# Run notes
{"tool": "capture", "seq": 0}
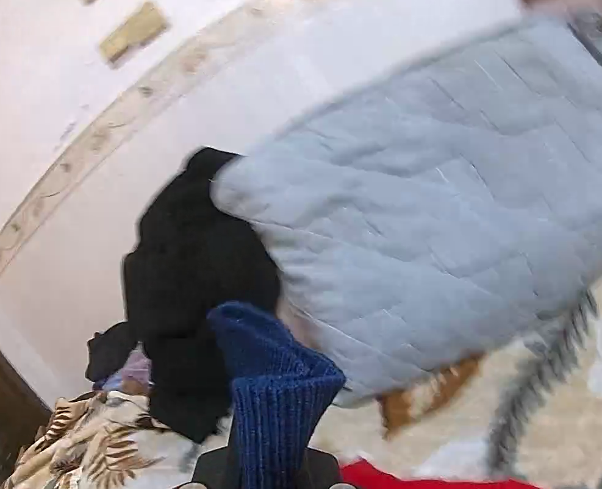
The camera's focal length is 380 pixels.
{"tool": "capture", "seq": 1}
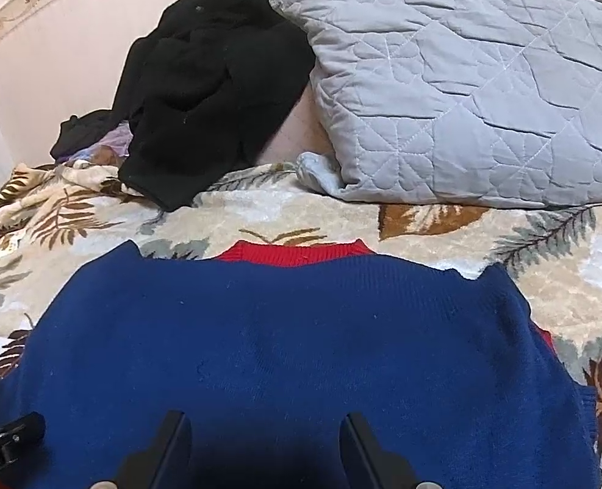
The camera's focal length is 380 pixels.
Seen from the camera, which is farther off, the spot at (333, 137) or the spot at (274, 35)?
The spot at (274, 35) is the farther one.
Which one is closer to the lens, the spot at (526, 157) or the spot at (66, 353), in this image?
The nearer one is the spot at (66, 353).
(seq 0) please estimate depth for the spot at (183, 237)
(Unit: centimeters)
It's roughly 67.8 centimeters from the lens.
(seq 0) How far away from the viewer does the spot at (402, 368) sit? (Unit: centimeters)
34.3 centimeters, roughly.
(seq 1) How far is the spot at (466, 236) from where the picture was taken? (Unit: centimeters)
Estimated at 34.8 centimeters.
